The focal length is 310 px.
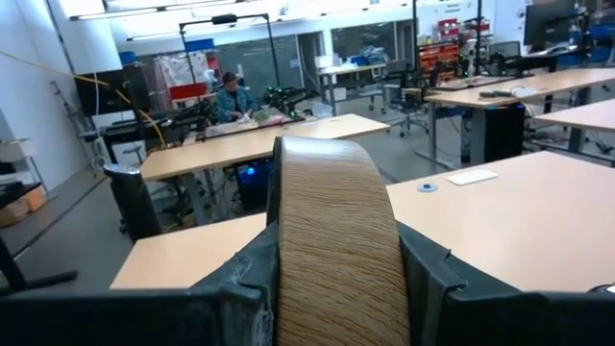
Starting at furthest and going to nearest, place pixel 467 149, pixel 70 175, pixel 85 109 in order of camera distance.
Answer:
pixel 70 175 → pixel 467 149 → pixel 85 109

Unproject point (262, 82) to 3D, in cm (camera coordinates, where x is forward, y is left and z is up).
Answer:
(501.8, 75.4, 150.7)

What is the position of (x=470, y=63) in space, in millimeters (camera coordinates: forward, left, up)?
(3593, -1870, 1299)

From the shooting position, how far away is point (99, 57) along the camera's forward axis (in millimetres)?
4983

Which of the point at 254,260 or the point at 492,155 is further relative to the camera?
the point at 492,155

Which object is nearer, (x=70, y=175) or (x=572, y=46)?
(x=572, y=46)

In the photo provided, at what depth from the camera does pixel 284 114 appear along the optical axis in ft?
10.66

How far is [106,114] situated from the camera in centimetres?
288.4

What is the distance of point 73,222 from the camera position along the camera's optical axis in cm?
354.7

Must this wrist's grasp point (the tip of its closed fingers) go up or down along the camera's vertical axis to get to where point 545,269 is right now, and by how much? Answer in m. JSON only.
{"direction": "down", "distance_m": 0.198}

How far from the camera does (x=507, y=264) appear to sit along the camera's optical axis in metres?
0.74

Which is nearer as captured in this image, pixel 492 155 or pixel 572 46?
pixel 492 155

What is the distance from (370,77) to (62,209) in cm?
485.0

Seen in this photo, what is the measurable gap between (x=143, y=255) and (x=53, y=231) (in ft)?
10.74

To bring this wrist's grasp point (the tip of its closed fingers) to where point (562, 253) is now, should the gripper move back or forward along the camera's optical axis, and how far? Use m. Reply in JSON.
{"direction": "forward", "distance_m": 0.643}

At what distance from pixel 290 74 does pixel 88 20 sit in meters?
3.25

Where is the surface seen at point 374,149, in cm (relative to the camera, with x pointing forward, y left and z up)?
(431.9, -89.6, 36.3)

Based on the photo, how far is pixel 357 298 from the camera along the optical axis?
0.08m

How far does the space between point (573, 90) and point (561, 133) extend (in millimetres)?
883

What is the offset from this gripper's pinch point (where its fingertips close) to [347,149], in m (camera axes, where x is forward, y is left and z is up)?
(0.011, -0.004, 0.029)

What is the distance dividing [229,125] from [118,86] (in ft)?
3.27

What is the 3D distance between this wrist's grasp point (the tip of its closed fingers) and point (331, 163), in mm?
23

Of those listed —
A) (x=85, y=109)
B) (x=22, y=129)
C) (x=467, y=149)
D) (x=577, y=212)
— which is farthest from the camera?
(x=22, y=129)

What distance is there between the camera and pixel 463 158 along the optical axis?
3370 millimetres

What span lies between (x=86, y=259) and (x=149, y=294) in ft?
11.10

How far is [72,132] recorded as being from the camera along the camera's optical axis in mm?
5364

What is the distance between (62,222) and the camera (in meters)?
3.60
